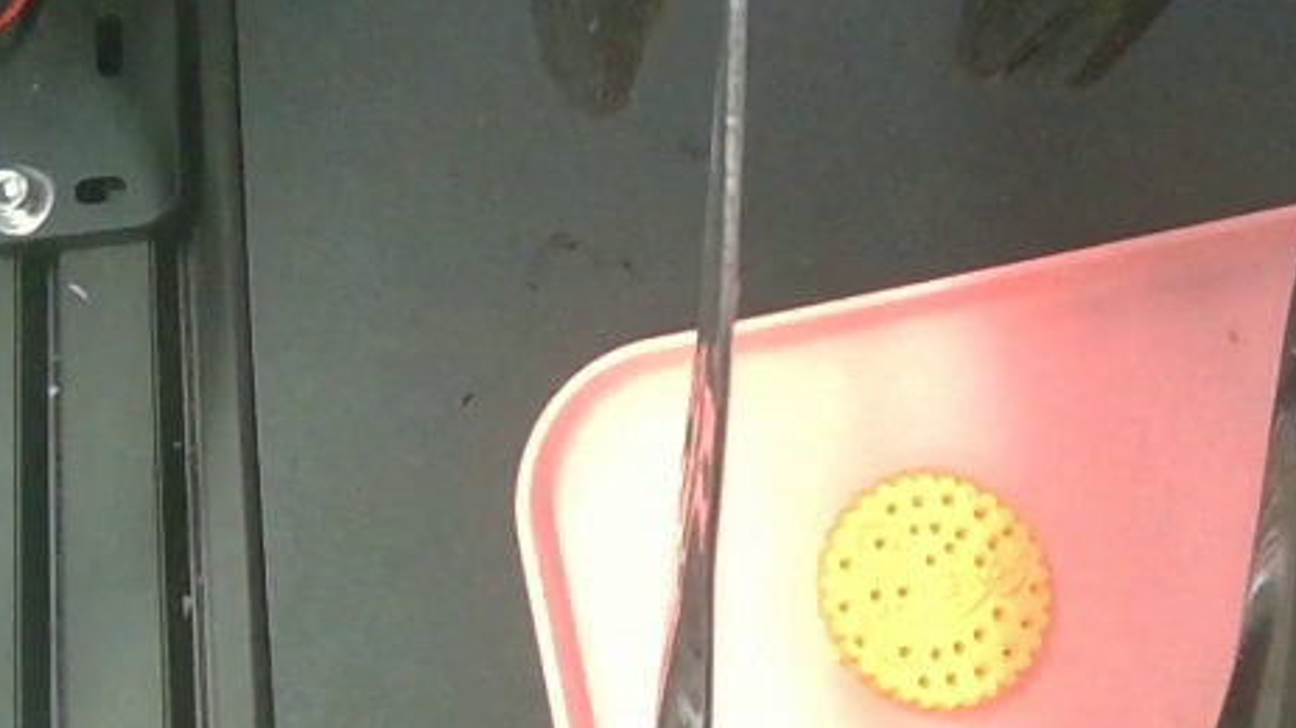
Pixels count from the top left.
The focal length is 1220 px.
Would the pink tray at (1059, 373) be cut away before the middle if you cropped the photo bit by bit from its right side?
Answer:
yes
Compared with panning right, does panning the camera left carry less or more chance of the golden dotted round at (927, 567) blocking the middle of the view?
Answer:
less
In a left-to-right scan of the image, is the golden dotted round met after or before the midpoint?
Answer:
after
